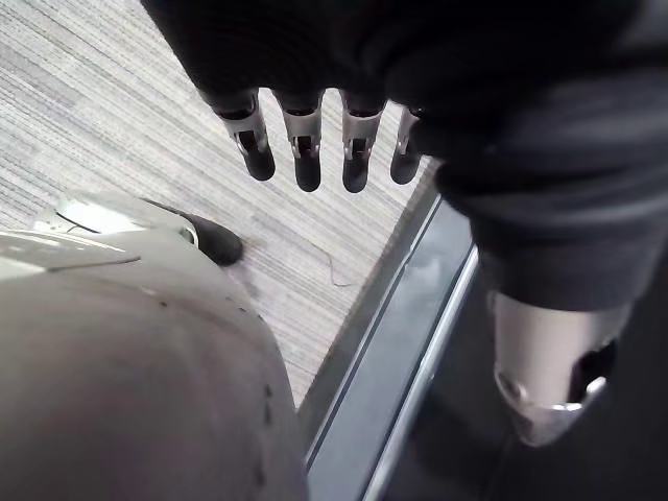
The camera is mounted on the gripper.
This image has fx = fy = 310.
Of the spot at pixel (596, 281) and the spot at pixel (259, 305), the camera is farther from the spot at pixel (259, 305).
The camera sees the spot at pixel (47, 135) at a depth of 50.2 centimeters.
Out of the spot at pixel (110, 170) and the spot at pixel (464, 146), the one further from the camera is the spot at pixel (110, 170).
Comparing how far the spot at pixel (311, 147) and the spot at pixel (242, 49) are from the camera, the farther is the spot at pixel (311, 147).
